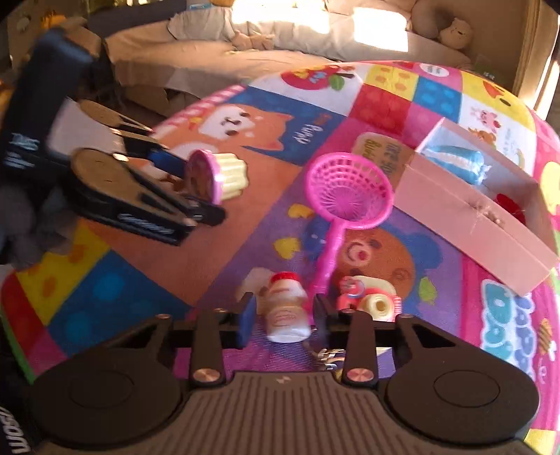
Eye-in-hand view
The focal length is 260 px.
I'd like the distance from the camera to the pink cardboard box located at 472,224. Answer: approximately 20.4 cm
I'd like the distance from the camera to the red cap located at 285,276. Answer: approximately 17.1 cm
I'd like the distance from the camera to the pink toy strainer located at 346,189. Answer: approximately 25.6 cm
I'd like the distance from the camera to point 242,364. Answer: approximately 15.0 cm
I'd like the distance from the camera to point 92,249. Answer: approximately 18.9 cm
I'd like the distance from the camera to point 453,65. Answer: approximately 75.9 cm
